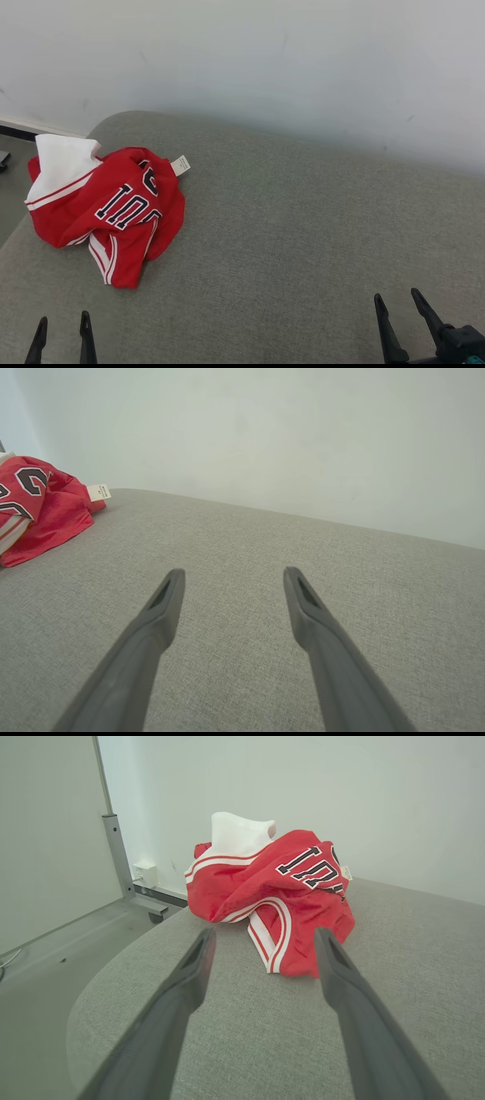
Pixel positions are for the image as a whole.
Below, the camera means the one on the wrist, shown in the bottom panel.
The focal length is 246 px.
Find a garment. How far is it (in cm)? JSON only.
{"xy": [271, 893], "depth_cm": 28.3}
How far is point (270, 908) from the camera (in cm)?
29.9
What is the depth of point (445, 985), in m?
0.26
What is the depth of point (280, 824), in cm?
72.8
